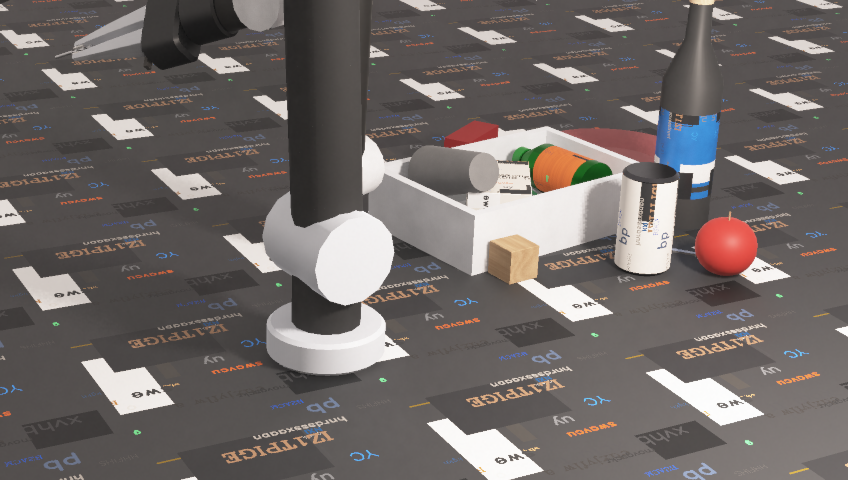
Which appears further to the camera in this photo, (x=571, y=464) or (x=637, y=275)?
(x=637, y=275)

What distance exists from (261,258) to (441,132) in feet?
1.786

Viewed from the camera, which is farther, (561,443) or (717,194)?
(717,194)

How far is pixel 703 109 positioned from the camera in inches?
76.76

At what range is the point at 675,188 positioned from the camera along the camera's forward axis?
1.830 metres

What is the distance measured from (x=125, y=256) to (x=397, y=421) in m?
0.496

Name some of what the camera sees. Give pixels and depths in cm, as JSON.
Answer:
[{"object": "bottle", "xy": [559, 167], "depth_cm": 198.7}, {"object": "cup", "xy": [453, 170], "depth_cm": 189.5}]

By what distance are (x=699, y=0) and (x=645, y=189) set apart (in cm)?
26.7

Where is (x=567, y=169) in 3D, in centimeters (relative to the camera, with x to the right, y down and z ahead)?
(17.9, -8.8, 197.7)

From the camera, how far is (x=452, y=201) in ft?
6.081

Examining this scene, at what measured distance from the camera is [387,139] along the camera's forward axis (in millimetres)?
2290

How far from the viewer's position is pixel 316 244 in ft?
5.045

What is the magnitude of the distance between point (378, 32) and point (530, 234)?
3.449ft

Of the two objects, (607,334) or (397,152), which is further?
(397,152)

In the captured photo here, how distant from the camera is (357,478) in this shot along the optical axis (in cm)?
141.0

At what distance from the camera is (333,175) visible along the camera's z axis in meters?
1.533

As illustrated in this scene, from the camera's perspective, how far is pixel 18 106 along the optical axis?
2.363 meters

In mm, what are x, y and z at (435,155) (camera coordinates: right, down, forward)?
(14, -103, 1930)
